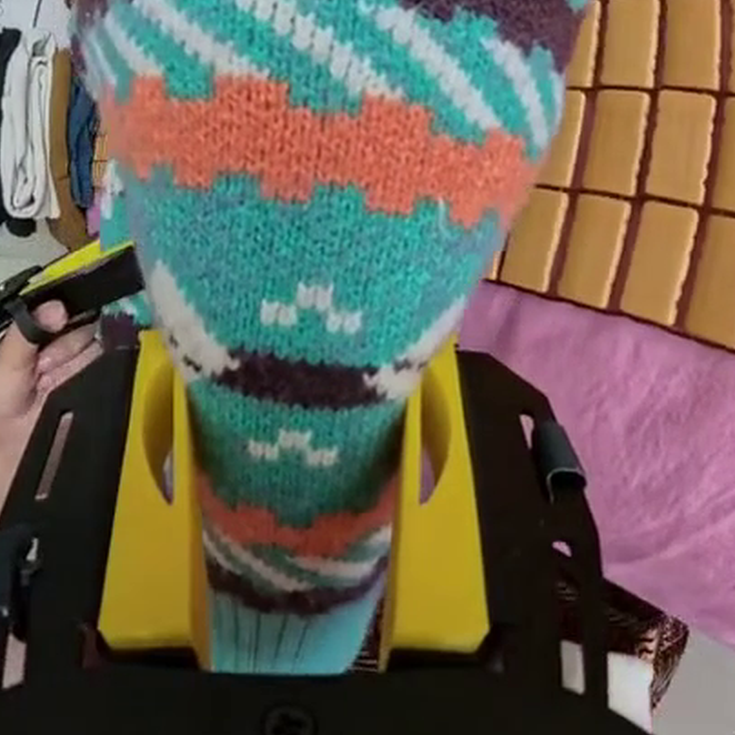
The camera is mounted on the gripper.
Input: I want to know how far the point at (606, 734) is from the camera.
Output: approx. 4.8 centimetres
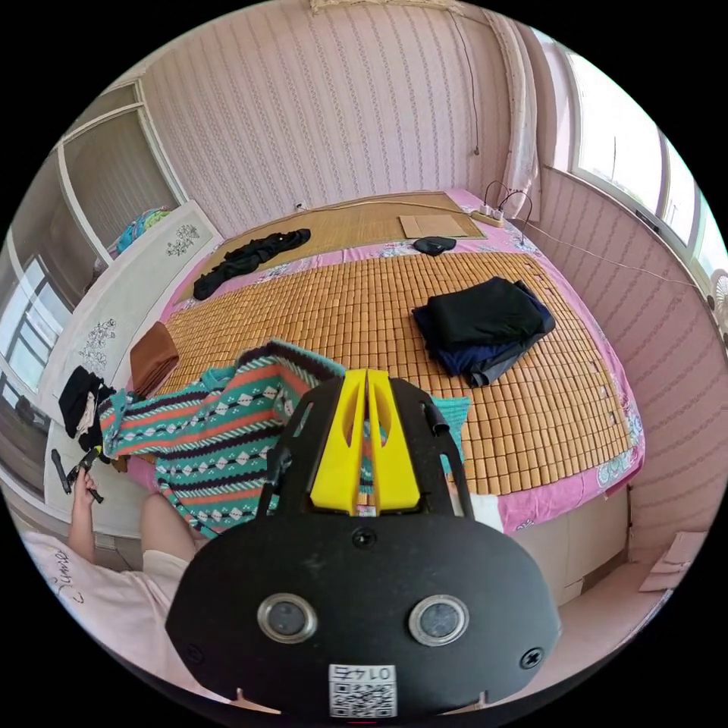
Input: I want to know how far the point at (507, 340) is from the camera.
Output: approx. 48.8 centimetres
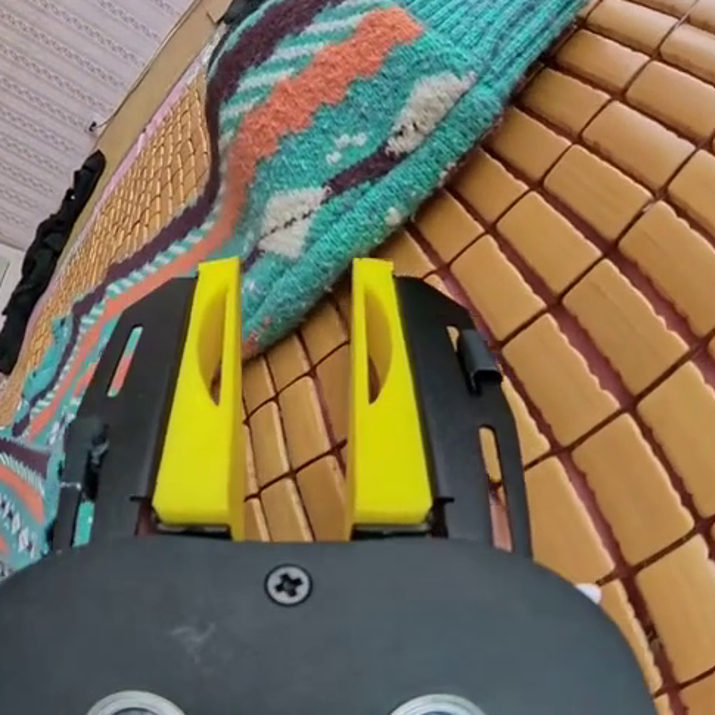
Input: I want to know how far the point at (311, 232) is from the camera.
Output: approx. 18.3 centimetres
